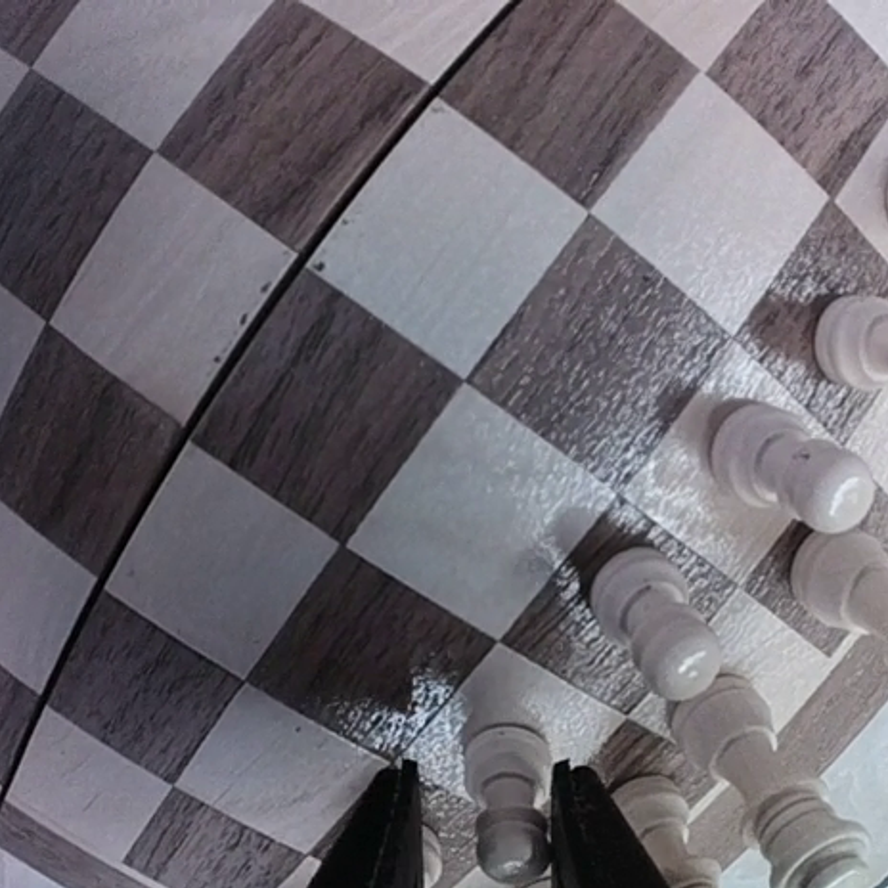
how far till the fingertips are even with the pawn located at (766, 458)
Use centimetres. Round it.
2 cm forward.
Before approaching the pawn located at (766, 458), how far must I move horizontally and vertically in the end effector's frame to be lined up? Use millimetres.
Move the gripper 41 mm right and 47 mm up.
